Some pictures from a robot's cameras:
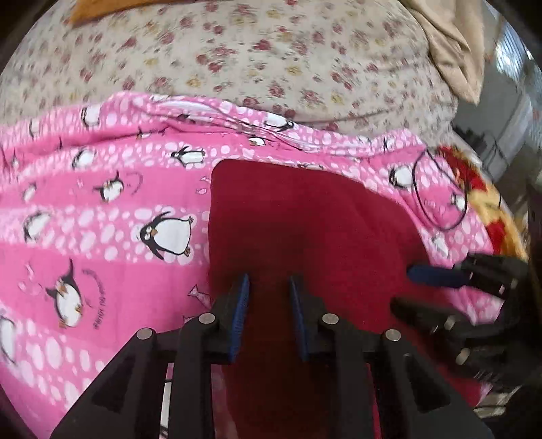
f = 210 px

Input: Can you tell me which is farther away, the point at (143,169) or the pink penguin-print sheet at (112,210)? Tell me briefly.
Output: The point at (143,169).
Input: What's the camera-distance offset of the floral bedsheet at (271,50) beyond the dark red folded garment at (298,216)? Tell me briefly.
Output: 0.127m, approximately.
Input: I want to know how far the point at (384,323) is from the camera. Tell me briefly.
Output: Approximately 0.119m.
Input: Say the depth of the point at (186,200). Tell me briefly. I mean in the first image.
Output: Close to 0.202m.
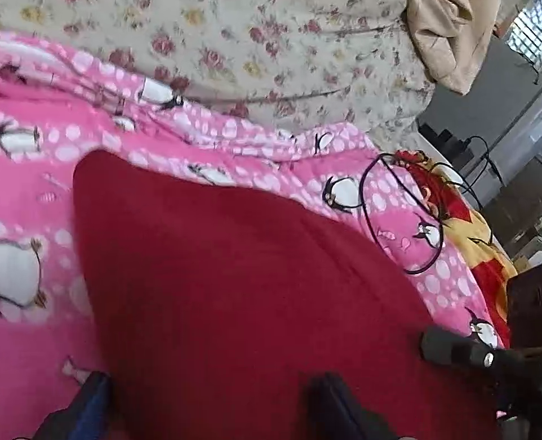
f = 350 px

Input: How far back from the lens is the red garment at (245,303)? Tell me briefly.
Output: 0.129m or so.
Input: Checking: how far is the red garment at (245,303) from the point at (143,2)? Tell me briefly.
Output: 0.347m or so.
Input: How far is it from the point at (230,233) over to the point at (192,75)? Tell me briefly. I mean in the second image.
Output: 0.247m
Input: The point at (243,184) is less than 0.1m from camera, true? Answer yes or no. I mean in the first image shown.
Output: no
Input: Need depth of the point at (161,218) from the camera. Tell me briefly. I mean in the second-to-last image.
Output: Around 0.176m.
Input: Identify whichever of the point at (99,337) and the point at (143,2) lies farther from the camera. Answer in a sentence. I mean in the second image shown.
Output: I'd go with the point at (143,2).
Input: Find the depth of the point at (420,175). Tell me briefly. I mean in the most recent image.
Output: 0.520m or so.
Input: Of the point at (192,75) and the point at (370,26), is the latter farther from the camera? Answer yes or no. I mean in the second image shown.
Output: yes
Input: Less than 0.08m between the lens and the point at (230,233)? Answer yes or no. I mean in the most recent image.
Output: no
